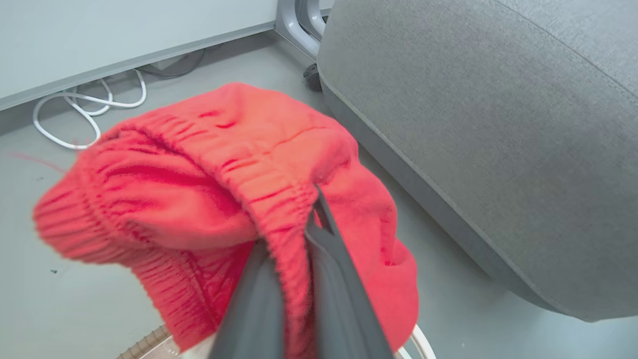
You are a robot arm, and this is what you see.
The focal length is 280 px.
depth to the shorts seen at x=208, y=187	8.1 cm
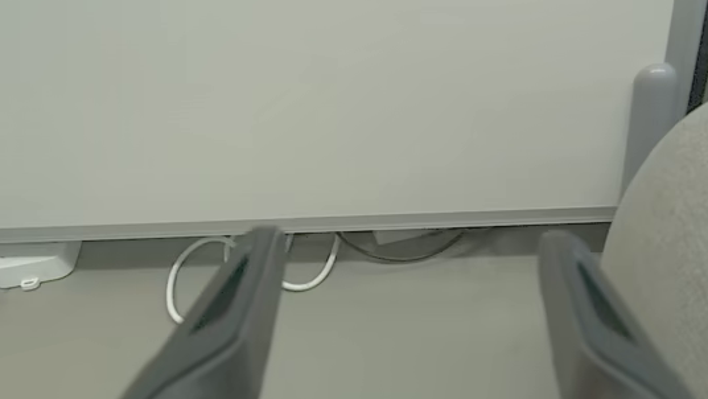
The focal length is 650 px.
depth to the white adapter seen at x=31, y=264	81.6 cm
